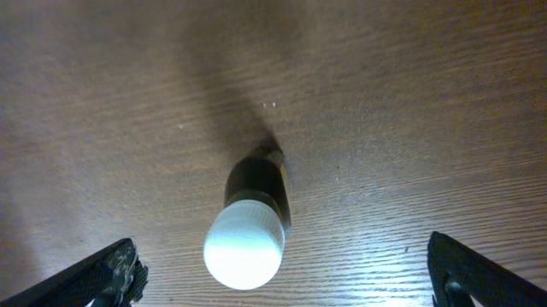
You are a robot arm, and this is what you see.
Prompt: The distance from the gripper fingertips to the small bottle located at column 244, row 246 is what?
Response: 1.0 cm

